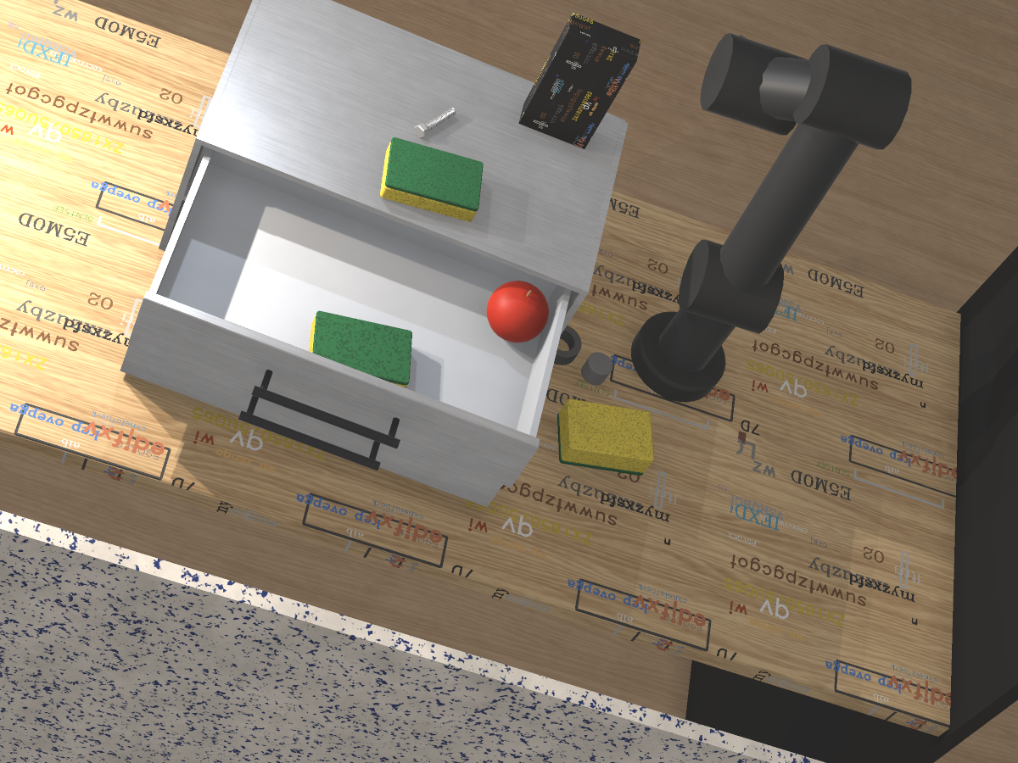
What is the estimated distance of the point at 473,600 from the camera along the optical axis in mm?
3436

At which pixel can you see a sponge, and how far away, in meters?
(432, 180), 2.349 meters

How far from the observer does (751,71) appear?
2.311 metres

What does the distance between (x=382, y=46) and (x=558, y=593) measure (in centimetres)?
69.3

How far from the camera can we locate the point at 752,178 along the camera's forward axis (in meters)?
4.183

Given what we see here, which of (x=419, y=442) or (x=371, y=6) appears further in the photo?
(x=371, y=6)

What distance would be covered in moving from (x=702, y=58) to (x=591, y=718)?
2399 millimetres

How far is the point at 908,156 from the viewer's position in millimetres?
4376

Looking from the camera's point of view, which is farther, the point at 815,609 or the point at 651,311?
the point at 651,311

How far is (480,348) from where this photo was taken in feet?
7.905

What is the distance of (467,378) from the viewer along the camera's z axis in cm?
238.0

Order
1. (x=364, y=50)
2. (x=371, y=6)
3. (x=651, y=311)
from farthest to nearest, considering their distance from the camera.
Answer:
1. (x=371, y=6)
2. (x=651, y=311)
3. (x=364, y=50)

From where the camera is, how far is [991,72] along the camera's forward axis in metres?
4.614

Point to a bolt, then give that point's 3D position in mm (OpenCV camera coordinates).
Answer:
[433, 123], at (-89, -306, 2417)

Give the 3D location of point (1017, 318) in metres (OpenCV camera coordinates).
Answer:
(0.669, -0.083, 2.685)

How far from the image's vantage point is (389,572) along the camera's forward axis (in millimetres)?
3410

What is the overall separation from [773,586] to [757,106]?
1.964 feet

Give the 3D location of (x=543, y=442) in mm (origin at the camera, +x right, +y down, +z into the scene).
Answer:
(42, 76, 2514)

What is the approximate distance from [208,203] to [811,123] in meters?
0.703
